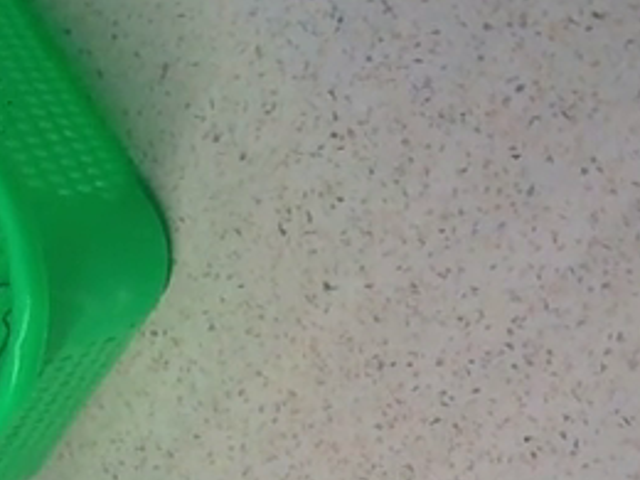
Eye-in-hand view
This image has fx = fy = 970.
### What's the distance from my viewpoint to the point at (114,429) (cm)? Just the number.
48.2

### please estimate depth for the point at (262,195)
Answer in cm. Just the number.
39.9

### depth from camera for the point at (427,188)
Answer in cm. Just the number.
34.3

